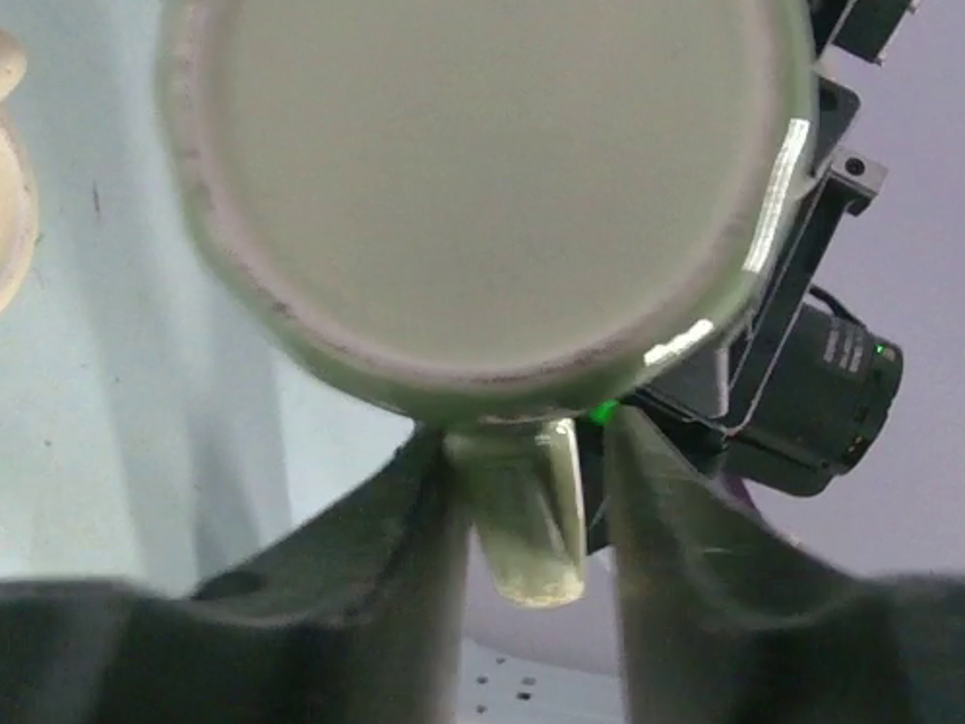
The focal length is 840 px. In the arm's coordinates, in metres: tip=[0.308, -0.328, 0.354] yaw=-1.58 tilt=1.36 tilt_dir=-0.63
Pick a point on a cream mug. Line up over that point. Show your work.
Cream mug: at (489, 51)
Spot straight below the gripper: left of the image
Error right in the image ≈ -0.051 m, after correcting for the viewing angle (in raw pixels, the point is right of the landing spot)
Error up in the image ≈ 0.048 m
Image right, in the arm's axes = (cos(yaw), sin(yaw)) = (cos(-1.58), sin(-1.58)) = (-0.009, -1.000)
Image up, in the arm's axes = (-sin(yaw), cos(yaw)) = (1.000, -0.009)
Move = error right × image right + error up × image up = -0.051 × (-0.009, -1.000) + 0.048 × (1.000, -0.009) = (0.048, 0.051) m
New position = tip + move = (0.308, -0.328) + (0.048, 0.051) = (0.356, -0.277) m
Distance to move = √(0.048² + 0.051²) = 0.070 m
Already lined up (within 0.02 m)? 0.070 ≥ 0.02, so no
